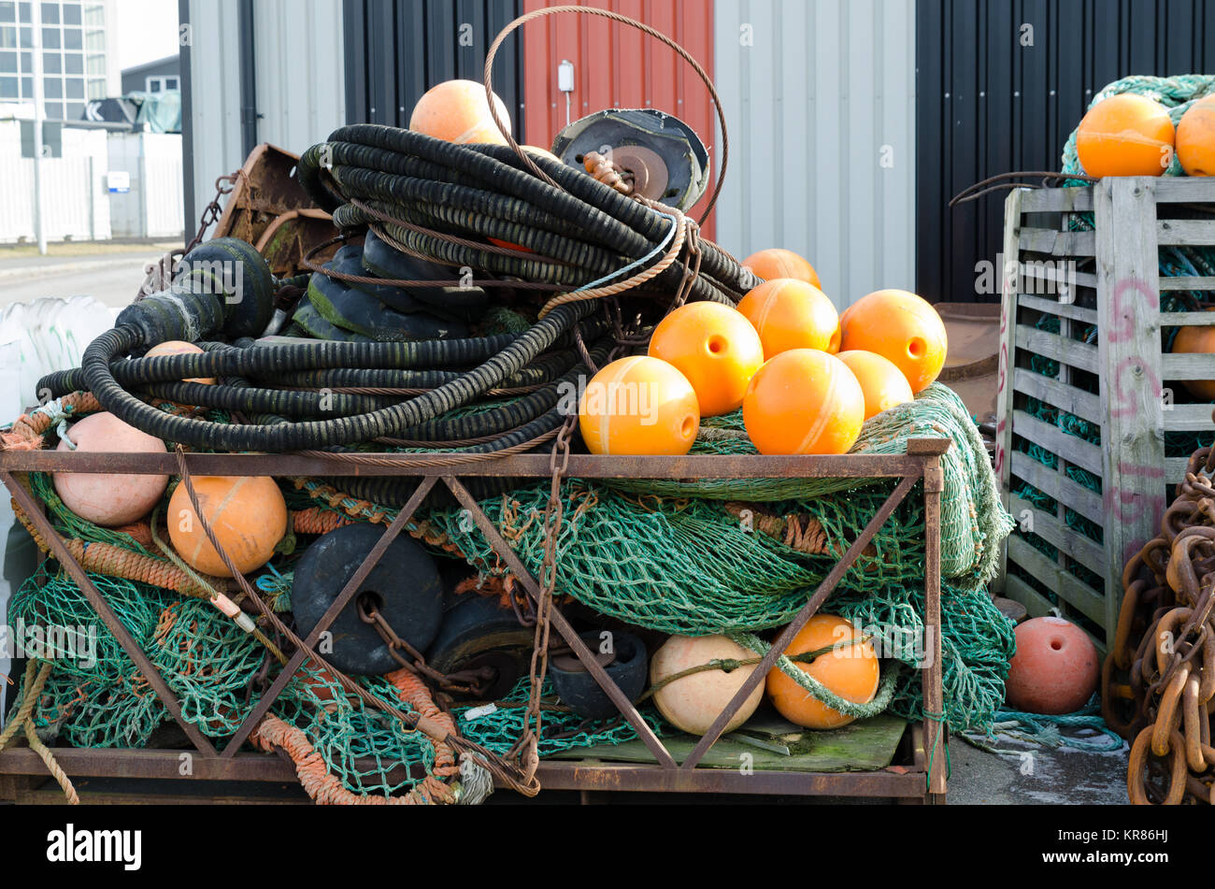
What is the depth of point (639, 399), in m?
3.213
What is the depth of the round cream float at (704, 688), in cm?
326.6
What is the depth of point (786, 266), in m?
4.469
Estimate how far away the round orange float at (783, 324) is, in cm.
377.1
